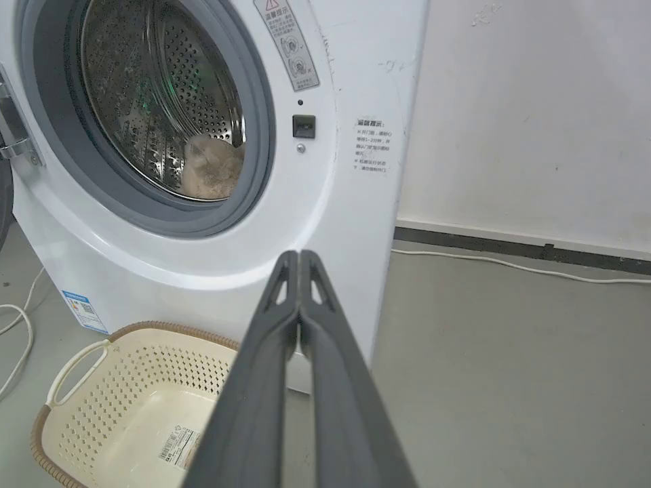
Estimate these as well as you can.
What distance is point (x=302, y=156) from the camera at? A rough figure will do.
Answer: approximately 34 cm
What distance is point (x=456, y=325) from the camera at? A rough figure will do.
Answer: approximately 74 cm
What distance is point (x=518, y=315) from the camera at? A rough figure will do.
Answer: approximately 77 cm
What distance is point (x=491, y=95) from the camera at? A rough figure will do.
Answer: approximately 73 cm
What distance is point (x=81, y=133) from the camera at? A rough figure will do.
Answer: approximately 44 cm
